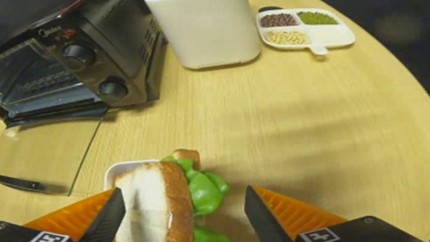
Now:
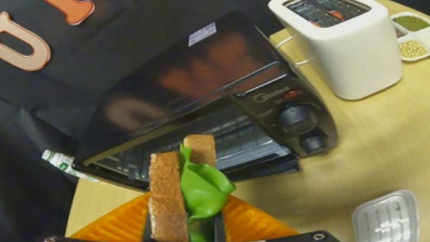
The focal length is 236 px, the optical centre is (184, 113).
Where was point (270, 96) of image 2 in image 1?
[50, 32]
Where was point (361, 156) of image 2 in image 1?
[169, 119]
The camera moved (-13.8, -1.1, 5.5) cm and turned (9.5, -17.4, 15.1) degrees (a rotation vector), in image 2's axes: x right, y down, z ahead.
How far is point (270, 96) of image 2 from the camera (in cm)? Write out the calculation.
In image 1: (50, 32)
Lens distortion: too large to triangulate
Depth ≈ 16.7 cm
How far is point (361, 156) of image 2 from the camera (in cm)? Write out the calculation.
In image 1: (169, 119)
Lens distortion: too large to triangulate
Depth ≈ 22.0 cm
